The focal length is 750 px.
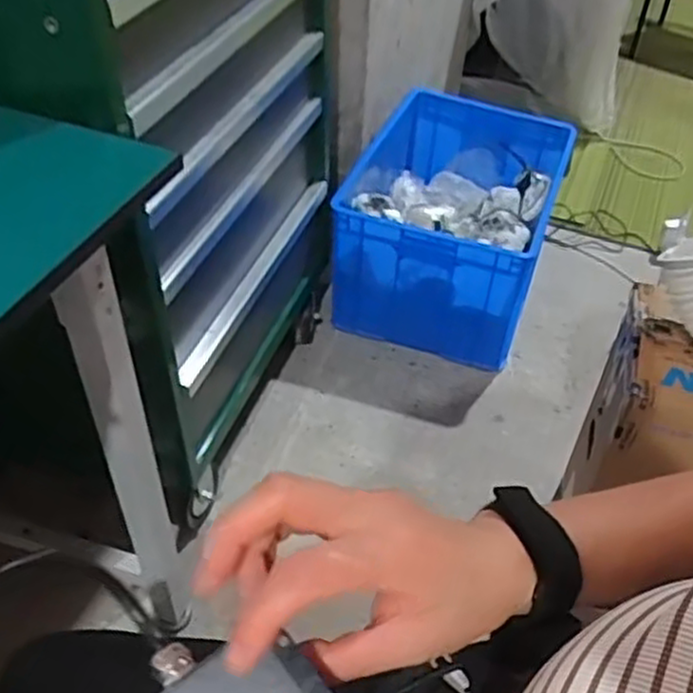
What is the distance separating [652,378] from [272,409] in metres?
0.809

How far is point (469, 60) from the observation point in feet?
8.816

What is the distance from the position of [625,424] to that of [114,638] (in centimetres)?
65.7

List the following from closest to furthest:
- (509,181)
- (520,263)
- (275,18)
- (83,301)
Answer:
1. (83,301)
2. (275,18)
3. (520,263)
4. (509,181)

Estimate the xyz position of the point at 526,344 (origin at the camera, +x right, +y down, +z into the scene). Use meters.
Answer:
(0.412, -0.005, 1.691)

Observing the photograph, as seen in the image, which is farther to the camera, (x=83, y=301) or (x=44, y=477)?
(x=44, y=477)

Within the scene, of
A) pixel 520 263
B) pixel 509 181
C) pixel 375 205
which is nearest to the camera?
pixel 520 263

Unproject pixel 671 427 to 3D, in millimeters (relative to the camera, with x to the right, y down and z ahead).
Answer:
(420, 103, 924)

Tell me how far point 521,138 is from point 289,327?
798 millimetres

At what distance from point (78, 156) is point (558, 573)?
0.565m

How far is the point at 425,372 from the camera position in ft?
5.264

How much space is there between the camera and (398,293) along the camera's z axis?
61.65 inches

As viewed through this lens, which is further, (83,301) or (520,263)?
(520,263)

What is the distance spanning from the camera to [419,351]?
165.9 cm

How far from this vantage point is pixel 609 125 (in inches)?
99.32

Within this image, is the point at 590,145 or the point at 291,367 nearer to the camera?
the point at 291,367

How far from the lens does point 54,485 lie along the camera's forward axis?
1.334 m

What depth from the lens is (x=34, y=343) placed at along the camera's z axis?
1.294 metres

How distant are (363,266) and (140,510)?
0.768 m

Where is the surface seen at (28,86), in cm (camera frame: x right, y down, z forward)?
(-29.8, -24.2, 78.1)

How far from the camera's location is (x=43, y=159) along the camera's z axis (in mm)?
691

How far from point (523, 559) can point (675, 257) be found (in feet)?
2.324

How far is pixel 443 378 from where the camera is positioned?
5.222 feet
